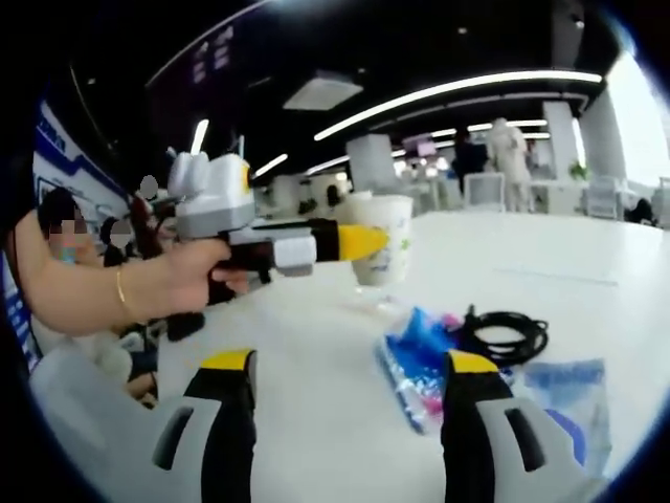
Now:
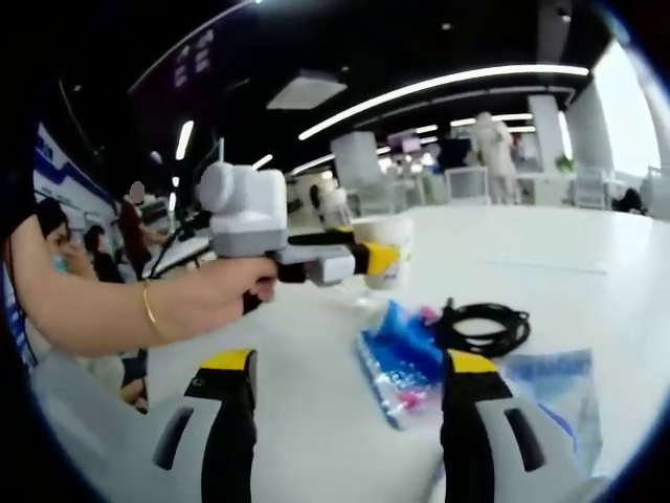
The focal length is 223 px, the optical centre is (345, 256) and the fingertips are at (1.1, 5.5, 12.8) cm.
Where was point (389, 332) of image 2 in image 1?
[413, 338]
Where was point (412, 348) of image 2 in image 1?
[436, 354]
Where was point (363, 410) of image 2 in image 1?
[387, 415]
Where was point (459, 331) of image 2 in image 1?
[480, 338]
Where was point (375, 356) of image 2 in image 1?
[398, 362]
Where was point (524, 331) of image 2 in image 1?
[543, 340]
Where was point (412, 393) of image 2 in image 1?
[435, 399]
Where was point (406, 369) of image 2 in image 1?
[430, 375]
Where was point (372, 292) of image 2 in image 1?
[392, 297]
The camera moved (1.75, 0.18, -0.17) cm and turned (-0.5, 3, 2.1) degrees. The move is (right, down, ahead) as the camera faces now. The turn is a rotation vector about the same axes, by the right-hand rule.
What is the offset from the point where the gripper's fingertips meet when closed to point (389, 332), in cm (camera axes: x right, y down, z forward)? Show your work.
Match in image 1: (413, 338)
Lens distortion: too large to triangulate
Depth ≈ 23.2 cm
Right of the camera ≈ 4.9 cm
Down from the camera ≈ 8.4 cm
From the fingertips = (right, down, depth) - fingertips = (4.9, 8.4, 23.2) - (1.1, 5.5, 12.8) = (3.8, 2.9, 10.4) cm
Between the fingers? no
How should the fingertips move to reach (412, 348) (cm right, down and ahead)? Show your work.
Match in image 1: (436, 354)
Lens distortion: too large to triangulate
Depth ≈ 19.3 cm
Right of the camera ≈ 6.4 cm
Down from the camera ≈ 8.8 cm
From the fingertips = (right, down, depth) - fingertips = (6.4, 8.8, 19.3) - (1.1, 5.5, 12.8) = (5.3, 3.3, 6.5) cm
Between the fingers? no
